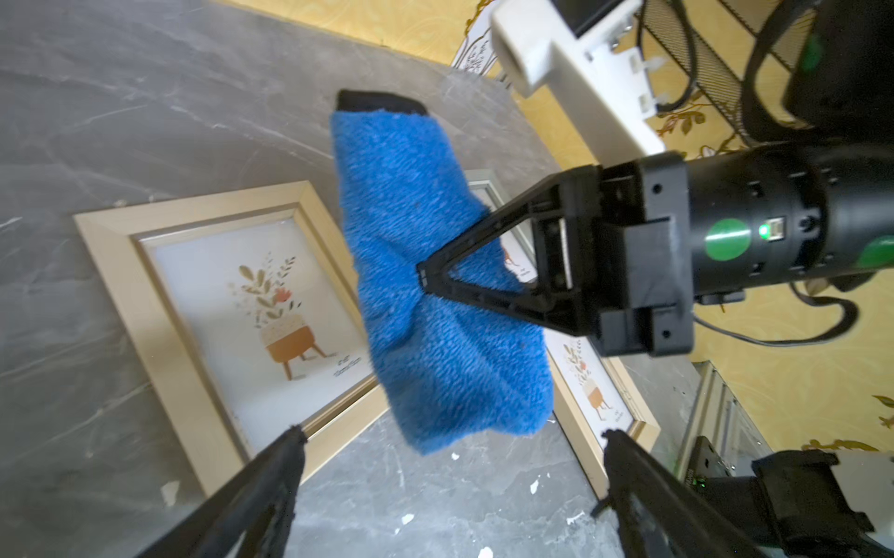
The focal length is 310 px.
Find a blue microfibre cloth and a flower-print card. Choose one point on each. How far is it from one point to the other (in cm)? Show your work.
Blue microfibre cloth: pixel (461, 365), depth ≈ 13.7 cm
Flower-print card: pixel (284, 353), depth ≈ 22.1 cm
Difference across the image ≈ 12.2 cm
Depth difference = 22.1 − 13.7 = 8.4 cm
Distance = √(difference across the image² + depth difference²) = √(12.2² + 8.4²) = 14.8 cm
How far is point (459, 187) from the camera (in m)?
0.157
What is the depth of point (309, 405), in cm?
21.4
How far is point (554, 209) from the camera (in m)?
0.127
